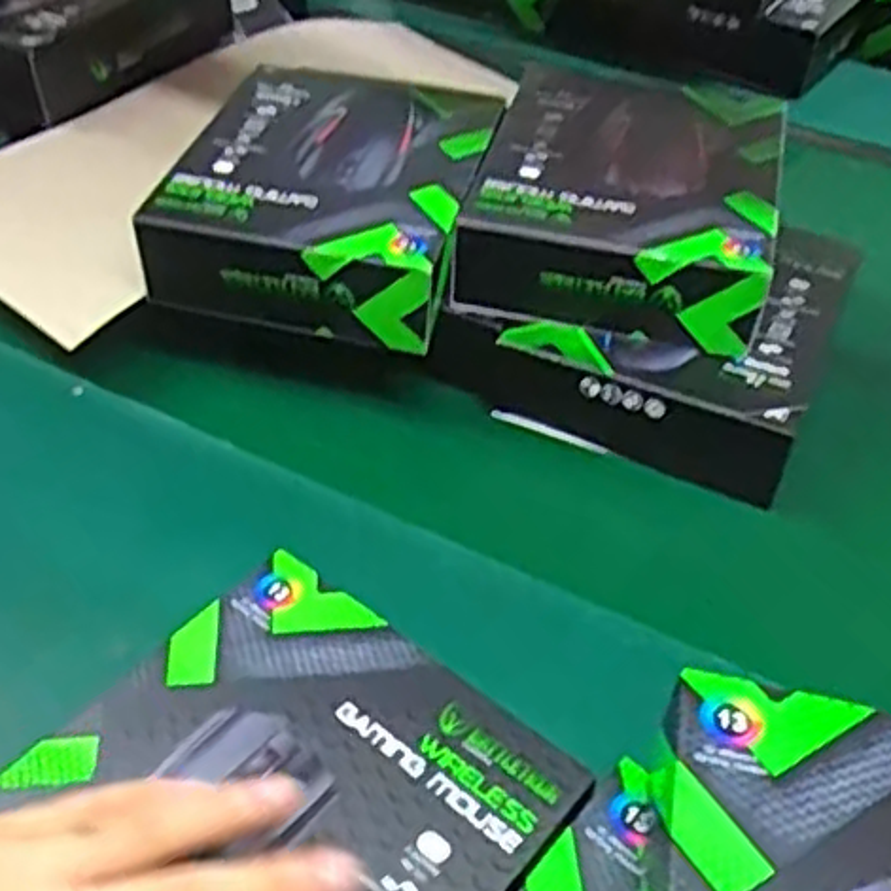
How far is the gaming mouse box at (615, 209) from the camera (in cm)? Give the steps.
Edge pixels: (459, 211), (773, 269)
Physical size: about 18.0 cm
Apparent size = sqrt((773 - 459)^2 + (269 - 211)^2) = 319 px
Focal length: about 1050 px
Depth = focal length * physical size / apparent size = 1050 * 18.0 / 319 = 59.2 cm
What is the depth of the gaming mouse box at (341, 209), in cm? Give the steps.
Edge pixels: (133, 218), (442, 277)
Physical size: about 17.7 cm
Apparent size = sqrt((442 - 133)^2 + (277 - 218)^2) = 315 px
Depth = focal length * physical size / apparent size = 1050 * 17.7 / 315 = 59.0 cm
